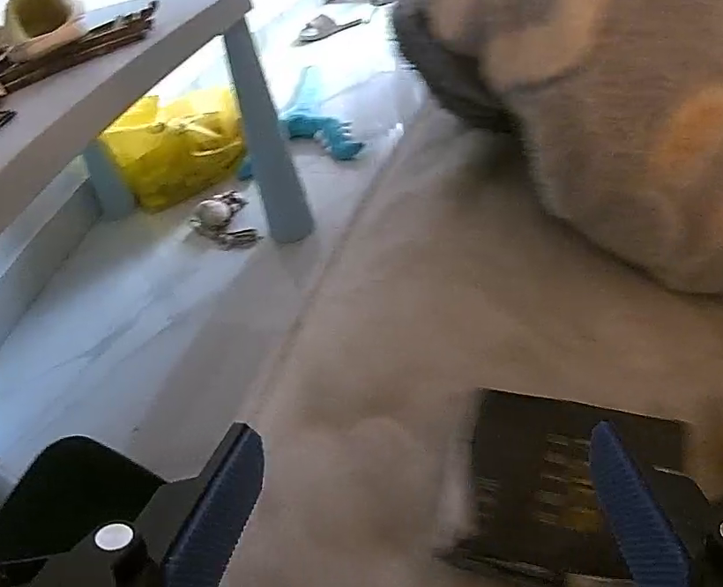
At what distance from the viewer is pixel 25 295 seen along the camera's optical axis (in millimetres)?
969

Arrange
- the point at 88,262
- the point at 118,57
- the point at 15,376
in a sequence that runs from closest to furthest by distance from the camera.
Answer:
the point at 118,57 → the point at 15,376 → the point at 88,262

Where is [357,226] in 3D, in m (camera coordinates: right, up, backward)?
(-0.002, 0.036, -0.296)

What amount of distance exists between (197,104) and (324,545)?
1.143 metres

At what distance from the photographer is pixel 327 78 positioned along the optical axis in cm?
143.4

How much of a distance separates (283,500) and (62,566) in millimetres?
113

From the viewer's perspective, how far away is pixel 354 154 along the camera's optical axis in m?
1.113

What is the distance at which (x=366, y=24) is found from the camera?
1.722 meters

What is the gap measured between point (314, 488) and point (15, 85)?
0.642 meters

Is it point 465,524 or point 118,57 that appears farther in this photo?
point 118,57

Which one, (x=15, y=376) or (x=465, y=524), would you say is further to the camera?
(x=15, y=376)

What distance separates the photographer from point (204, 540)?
8.4 cm

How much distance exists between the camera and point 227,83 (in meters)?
1.202

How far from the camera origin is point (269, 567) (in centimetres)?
15.8

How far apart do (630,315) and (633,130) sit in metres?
0.085

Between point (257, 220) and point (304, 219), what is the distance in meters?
0.122

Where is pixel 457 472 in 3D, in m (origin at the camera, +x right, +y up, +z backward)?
(0.027, -0.053, -0.151)

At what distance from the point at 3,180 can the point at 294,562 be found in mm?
421

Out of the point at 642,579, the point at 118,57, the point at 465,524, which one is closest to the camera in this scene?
the point at 642,579

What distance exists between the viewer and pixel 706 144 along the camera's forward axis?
5.76 inches

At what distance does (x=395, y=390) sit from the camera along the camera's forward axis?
0.198m

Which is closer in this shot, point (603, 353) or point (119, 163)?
point (603, 353)

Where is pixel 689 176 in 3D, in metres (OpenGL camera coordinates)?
(0.109, 0.039, -0.154)
